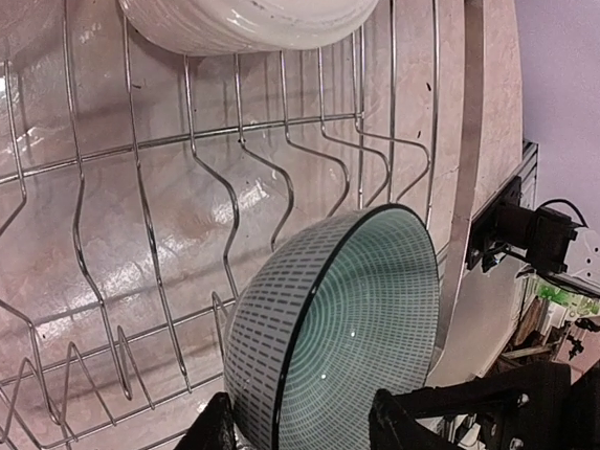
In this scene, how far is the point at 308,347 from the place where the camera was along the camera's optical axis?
0.521 ft

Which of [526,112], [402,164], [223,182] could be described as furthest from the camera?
[526,112]

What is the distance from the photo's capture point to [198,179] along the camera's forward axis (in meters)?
0.224

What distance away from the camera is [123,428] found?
0.780 feet

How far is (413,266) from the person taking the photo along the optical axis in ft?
0.511

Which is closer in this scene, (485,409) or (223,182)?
(485,409)

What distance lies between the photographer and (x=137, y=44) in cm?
17.4

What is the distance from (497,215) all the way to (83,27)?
0.566 metres

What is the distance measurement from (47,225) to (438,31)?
0.370m

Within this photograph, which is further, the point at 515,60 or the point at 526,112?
the point at 526,112

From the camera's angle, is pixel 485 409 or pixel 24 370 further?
pixel 24 370

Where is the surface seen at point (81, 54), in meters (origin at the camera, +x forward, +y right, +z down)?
(0.157, -0.115, -0.089)

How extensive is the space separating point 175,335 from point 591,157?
0.704 meters

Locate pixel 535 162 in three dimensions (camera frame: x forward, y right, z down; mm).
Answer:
(624, 466, -123)

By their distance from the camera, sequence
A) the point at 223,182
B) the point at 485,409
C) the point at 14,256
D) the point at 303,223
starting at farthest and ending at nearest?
the point at 303,223 > the point at 223,182 > the point at 14,256 > the point at 485,409

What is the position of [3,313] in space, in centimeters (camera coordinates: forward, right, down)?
(16.4, -17.4, 5.2)

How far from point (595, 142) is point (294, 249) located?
671 millimetres

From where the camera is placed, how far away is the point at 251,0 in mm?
97

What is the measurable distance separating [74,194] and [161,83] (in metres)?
0.079

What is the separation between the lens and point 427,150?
37.0cm

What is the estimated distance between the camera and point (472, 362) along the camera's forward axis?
72.4 centimetres

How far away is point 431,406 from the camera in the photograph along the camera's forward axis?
0.475 ft
